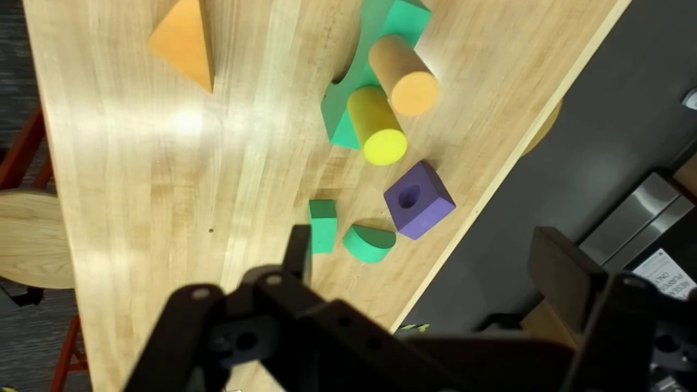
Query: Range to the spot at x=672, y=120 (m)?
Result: Looks like 2.004 m.
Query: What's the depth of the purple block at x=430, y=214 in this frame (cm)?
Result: Roughly 51.1 cm from the viewpoint.
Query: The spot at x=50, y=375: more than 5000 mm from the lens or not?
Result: No.
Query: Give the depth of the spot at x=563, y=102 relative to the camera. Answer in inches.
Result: Approximately 70.4 in.
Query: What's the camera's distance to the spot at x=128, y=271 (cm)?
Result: It's 58.4 cm away.
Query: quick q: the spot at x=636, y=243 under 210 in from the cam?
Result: Yes.
